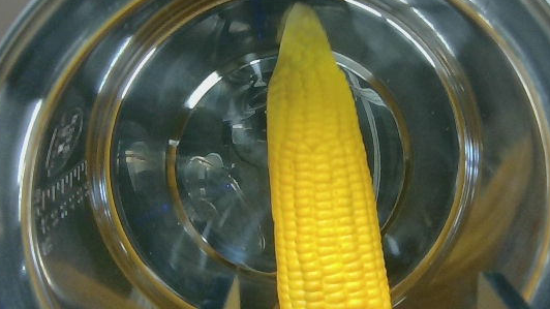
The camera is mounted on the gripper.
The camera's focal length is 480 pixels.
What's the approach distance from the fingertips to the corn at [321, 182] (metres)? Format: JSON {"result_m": 0.047}
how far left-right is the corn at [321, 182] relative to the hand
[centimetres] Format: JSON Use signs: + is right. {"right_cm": -1.1}
